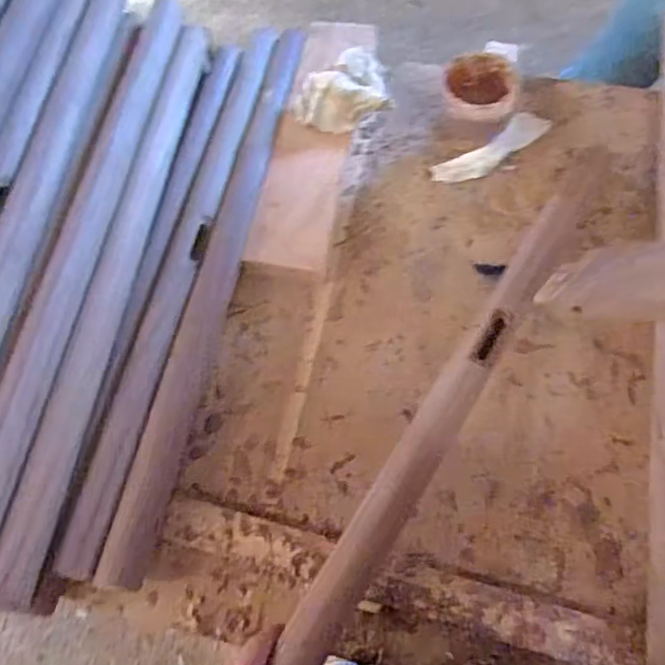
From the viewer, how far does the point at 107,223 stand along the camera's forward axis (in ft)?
2.029

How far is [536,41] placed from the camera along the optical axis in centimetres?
168.6

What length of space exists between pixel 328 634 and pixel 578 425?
0.306 meters

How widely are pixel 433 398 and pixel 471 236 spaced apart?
0.228m

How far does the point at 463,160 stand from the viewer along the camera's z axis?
2.266 feet

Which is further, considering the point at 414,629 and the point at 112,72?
the point at 112,72

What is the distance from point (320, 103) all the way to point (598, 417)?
1.509 ft

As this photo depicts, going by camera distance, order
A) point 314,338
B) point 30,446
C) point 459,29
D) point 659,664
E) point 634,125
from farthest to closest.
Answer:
point 459,29, point 634,125, point 314,338, point 30,446, point 659,664

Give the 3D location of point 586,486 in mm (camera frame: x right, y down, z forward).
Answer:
(238, 144, 544)

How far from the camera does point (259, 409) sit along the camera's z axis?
598mm

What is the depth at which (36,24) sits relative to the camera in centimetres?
66.8

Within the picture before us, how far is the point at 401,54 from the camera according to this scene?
1773mm

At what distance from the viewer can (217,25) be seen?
189.9 cm

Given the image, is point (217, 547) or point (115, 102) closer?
point (217, 547)

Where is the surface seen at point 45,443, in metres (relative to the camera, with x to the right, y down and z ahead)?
(-0.258, 0.100, 0.522)

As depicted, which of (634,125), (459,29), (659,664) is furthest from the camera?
(459,29)

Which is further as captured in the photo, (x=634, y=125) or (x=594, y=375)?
(x=634, y=125)

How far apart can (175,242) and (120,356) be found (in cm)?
14.1

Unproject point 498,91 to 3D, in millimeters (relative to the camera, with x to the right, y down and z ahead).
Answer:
(189, -275, 662)

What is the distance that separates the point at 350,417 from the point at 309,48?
1.600 feet

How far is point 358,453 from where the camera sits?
1.882 ft

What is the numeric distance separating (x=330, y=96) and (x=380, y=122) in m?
0.094

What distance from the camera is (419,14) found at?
6.089ft
